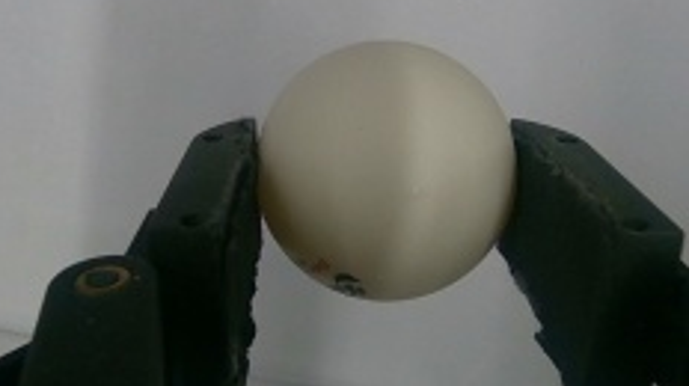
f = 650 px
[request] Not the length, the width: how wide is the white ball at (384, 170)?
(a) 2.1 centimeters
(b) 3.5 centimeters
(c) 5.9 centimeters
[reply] (b)
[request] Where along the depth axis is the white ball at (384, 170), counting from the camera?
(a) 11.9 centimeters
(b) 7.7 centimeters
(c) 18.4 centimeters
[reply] (b)
